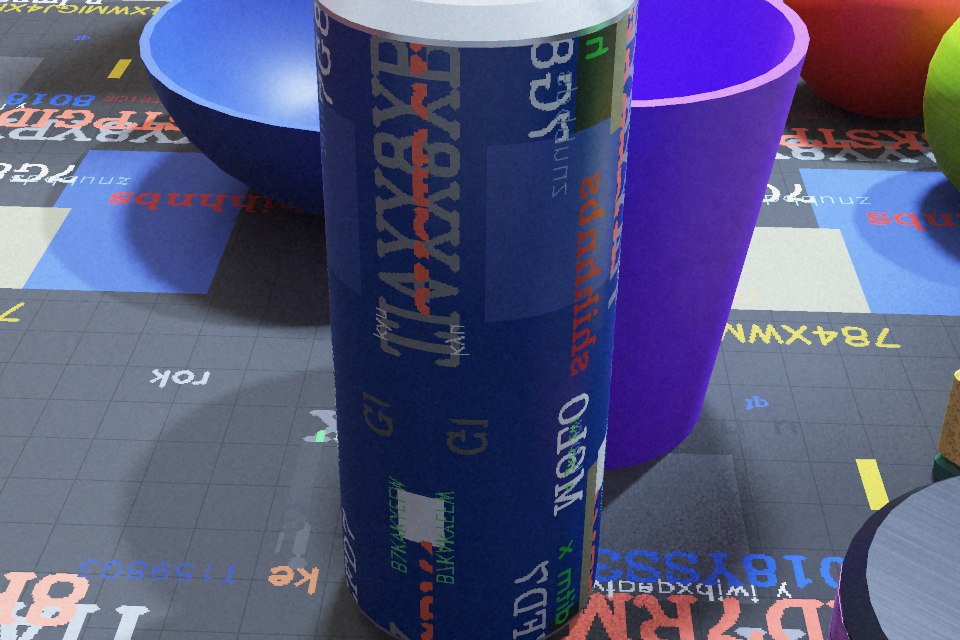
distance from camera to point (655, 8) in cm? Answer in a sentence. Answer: It's 33.8 centimeters away.
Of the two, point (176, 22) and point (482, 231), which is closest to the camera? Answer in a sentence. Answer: That's point (482, 231).
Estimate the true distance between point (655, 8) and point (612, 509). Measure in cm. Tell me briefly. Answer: Close to 12.1 centimeters.
